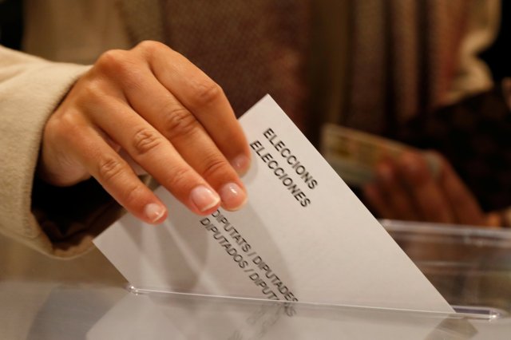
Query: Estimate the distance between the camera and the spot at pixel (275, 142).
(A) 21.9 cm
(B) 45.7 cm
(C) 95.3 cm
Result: (B)
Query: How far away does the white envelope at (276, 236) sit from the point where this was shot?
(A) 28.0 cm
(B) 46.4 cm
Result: (B)
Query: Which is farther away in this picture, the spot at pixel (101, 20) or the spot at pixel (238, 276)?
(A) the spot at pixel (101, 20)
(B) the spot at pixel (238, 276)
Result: (A)
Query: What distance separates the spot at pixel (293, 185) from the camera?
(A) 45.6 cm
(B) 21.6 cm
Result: (A)
